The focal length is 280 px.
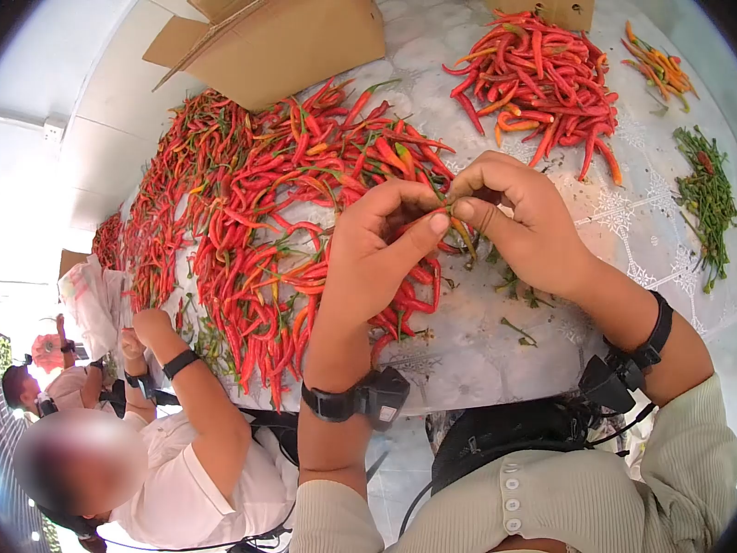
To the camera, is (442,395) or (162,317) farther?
(162,317)

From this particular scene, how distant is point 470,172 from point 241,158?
394mm

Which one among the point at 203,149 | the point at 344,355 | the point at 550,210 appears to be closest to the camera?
the point at 550,210

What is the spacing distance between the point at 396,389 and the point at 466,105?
0.309 meters

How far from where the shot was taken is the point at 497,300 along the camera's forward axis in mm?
253

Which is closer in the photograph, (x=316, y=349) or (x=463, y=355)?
(x=316, y=349)

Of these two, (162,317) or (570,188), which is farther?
(162,317)

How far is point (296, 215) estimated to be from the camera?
0.362m

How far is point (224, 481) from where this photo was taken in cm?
31.5

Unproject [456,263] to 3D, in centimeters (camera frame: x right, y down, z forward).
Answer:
(8.6, -1.3, 27.1)

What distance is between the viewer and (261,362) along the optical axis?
357mm

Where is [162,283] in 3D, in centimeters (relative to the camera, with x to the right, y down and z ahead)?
(-45.1, 1.2, 50.0)

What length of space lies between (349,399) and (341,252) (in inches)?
5.37

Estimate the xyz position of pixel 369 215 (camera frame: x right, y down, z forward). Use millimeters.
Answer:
(0, -41, 188)

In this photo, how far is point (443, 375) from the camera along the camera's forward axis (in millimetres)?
268

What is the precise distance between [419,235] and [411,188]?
3.5 cm

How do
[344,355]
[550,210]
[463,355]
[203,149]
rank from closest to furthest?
[550,210] < [344,355] < [463,355] < [203,149]

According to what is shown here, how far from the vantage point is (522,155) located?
0.251m

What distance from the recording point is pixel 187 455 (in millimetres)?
312

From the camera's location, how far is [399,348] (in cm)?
28.9

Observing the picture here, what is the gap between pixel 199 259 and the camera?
1.249 ft

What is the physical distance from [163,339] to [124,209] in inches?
30.93

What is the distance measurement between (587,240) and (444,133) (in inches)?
7.72
